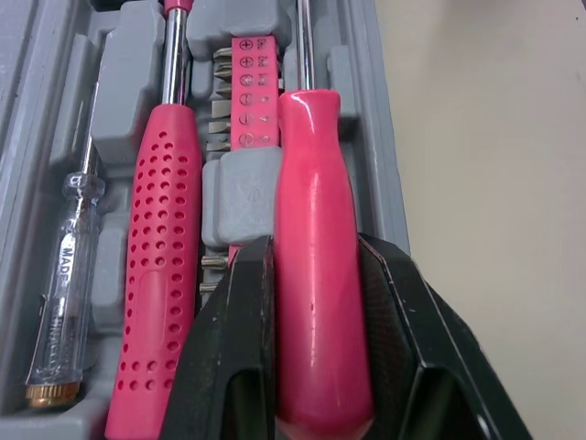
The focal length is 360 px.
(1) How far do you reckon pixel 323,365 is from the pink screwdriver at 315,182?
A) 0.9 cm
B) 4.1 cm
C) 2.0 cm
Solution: B
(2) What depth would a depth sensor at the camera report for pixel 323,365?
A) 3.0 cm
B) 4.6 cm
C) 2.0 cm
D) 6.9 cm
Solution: D
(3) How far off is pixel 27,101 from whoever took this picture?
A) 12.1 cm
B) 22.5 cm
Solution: A
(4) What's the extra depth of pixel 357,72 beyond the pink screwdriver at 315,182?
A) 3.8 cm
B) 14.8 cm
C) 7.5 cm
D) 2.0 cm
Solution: A
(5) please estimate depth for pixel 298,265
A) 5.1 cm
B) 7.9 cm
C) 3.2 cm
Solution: B
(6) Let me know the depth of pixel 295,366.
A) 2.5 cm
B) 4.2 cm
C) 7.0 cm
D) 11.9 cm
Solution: C
